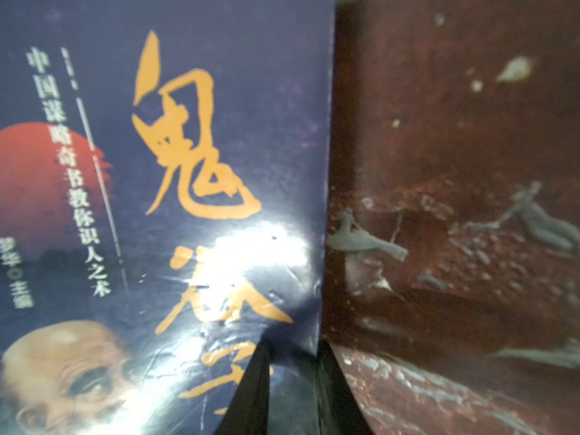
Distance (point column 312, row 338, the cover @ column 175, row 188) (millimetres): 69
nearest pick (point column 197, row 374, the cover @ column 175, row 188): cover @ column 175, row 188
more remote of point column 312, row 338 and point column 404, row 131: point column 312, row 338
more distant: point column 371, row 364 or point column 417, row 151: point column 371, row 364
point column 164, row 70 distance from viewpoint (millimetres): 70
